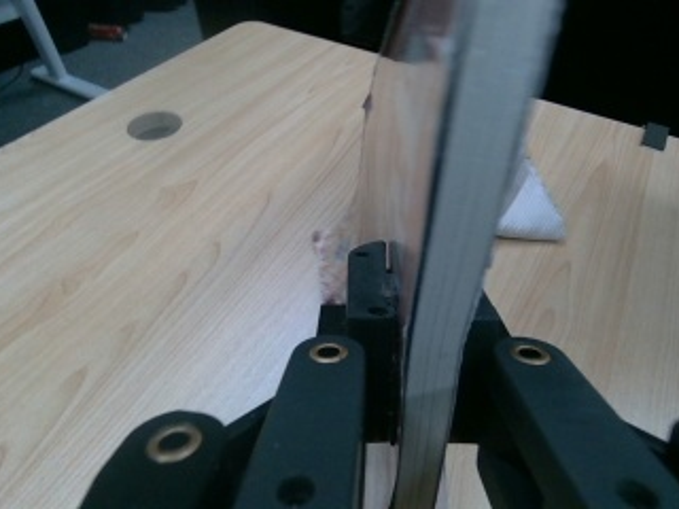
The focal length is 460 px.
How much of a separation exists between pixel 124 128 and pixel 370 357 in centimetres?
43.4

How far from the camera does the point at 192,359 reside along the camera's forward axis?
0.28 metres

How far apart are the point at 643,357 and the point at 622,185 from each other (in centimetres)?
17.8

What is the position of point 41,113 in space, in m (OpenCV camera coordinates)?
(-1.040, -0.493, 1.638)

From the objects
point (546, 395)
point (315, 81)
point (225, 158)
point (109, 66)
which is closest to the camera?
point (546, 395)

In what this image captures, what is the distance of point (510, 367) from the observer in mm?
70

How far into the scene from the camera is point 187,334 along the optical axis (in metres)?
0.29

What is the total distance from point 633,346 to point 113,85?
6.485 ft

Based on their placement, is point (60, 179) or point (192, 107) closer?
point (60, 179)

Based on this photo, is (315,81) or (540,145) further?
(315,81)

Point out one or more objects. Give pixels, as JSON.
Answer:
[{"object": "booklet", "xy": [442, 213]}]

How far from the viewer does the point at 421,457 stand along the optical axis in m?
0.08

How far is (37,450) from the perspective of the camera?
0.24 m

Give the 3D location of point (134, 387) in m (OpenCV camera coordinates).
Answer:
(-0.115, 0.075, 0.263)

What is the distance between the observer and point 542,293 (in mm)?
309

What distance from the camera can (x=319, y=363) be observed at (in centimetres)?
7.1

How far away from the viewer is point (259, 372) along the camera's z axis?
0.27 metres

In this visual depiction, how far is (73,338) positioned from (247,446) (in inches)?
10.41
